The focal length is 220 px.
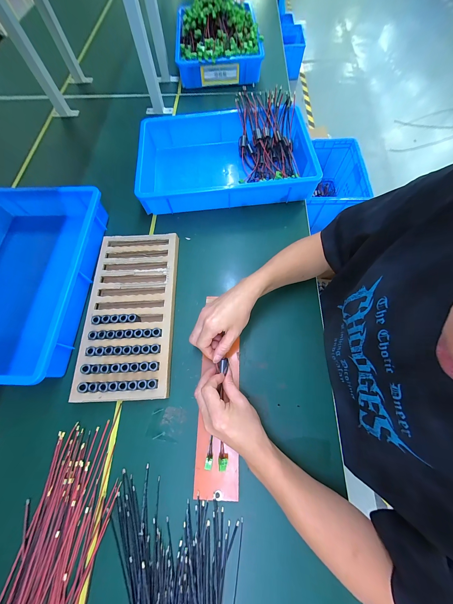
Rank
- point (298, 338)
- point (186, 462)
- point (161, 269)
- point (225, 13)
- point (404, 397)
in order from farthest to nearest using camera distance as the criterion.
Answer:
point (225, 13)
point (161, 269)
point (298, 338)
point (186, 462)
point (404, 397)

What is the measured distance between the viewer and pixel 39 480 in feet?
1.21

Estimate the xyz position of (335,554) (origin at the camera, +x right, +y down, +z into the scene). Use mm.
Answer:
(135, 314, 268)

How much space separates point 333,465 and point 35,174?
1.07m

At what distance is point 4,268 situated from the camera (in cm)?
53.7

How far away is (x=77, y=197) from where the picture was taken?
510 mm

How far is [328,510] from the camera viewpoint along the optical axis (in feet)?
0.95

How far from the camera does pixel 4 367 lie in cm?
43.6

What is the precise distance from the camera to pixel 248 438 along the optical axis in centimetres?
31.7

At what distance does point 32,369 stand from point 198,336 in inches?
13.92

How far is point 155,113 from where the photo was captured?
2.276 ft

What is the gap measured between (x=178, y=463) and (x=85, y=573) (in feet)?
0.61

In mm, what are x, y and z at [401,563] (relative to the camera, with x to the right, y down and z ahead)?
(195, 292, 241)

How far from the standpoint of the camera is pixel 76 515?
0.34 metres

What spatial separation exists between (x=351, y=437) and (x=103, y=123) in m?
1.08

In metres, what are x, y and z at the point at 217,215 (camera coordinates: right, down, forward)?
(-0.023, -0.224, 0.561)

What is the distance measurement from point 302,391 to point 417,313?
0.25 metres

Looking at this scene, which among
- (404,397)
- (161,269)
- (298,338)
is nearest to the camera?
(404,397)

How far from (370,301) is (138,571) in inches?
20.30

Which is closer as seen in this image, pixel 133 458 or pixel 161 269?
pixel 133 458

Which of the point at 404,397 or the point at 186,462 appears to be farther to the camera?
the point at 186,462

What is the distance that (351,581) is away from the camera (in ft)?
0.85

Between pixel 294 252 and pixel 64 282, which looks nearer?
pixel 294 252
